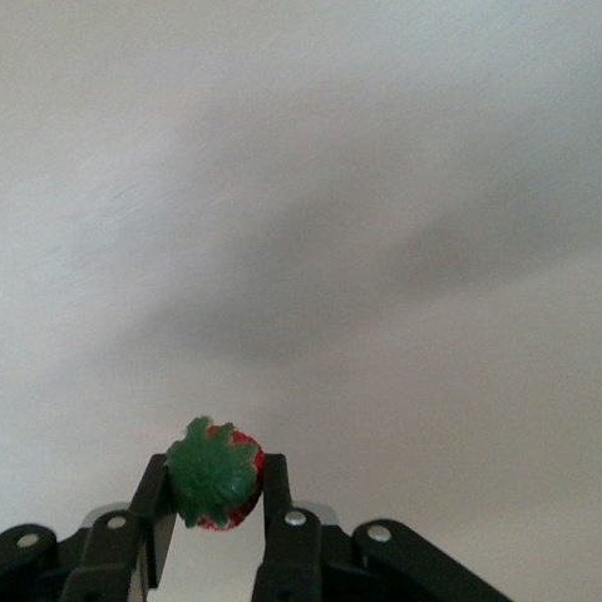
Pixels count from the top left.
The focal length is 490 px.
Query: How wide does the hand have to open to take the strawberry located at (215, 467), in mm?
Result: Probably around 28 millimeters.
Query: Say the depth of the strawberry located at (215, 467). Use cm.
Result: Depth: 14 centimeters.
